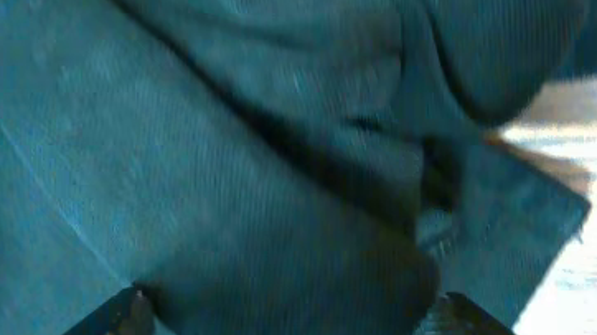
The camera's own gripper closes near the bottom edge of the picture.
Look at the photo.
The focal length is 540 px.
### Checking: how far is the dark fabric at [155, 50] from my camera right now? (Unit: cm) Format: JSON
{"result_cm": 10.8}

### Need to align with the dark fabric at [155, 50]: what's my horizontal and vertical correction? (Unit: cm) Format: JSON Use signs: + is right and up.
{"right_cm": -2.7, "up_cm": 4.0}

